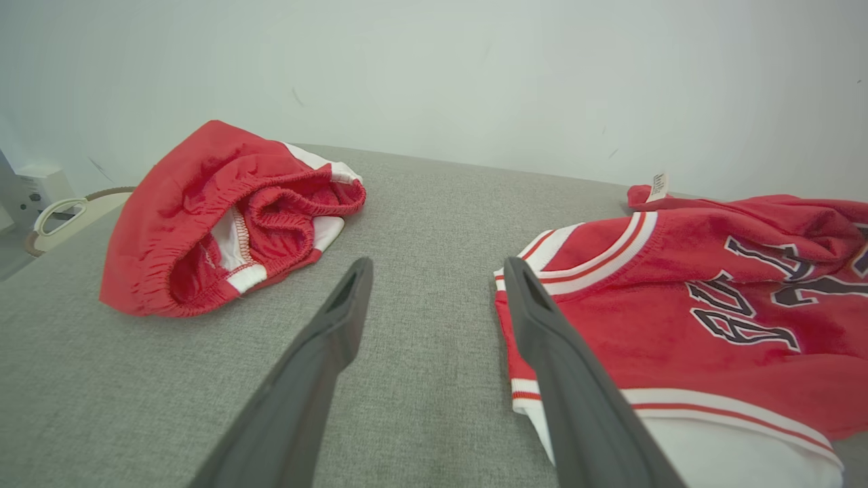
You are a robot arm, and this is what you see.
Q1. Let's figure out how wide the garment at pixel (230, 219) is. Report lengths in cm.
A1. 11.0

